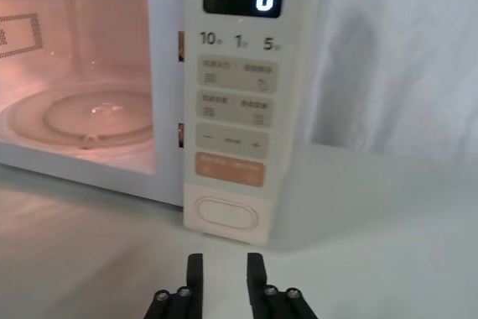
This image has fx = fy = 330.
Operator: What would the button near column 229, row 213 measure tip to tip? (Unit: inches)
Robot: 2.2 in.
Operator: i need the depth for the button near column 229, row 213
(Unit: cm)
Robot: 29.5 cm.
